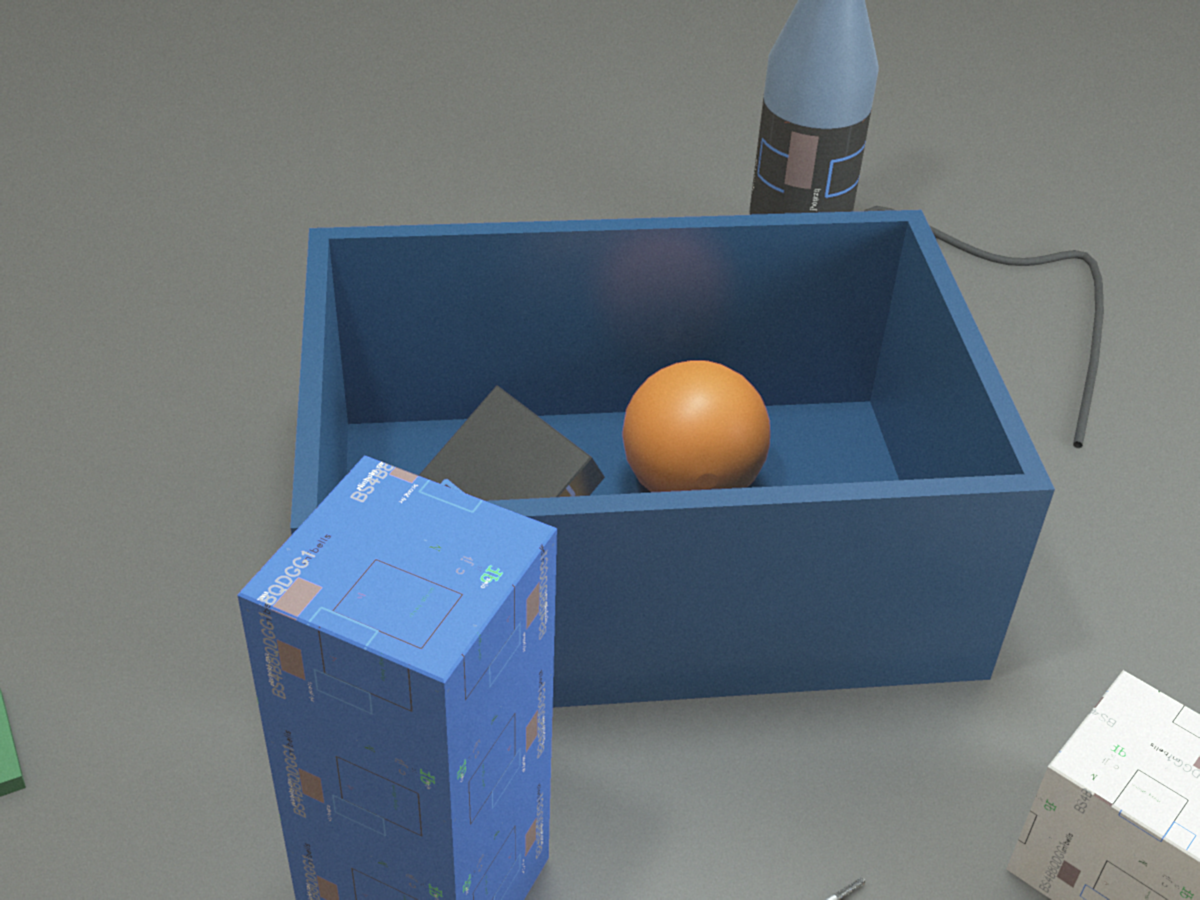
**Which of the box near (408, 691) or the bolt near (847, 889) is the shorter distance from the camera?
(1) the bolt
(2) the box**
(2)

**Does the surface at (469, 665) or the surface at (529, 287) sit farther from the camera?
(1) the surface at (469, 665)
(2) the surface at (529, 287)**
(2)

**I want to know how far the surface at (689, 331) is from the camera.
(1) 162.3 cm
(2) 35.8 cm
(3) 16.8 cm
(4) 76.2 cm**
(4)

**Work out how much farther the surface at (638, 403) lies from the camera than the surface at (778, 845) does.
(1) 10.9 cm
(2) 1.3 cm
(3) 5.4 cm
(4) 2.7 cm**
(1)

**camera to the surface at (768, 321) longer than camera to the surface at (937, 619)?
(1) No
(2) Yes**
(2)

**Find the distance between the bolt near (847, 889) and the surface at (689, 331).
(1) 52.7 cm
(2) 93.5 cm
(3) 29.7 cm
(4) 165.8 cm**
(3)

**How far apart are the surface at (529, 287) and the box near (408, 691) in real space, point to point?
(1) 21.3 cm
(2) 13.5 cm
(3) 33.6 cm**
(3)

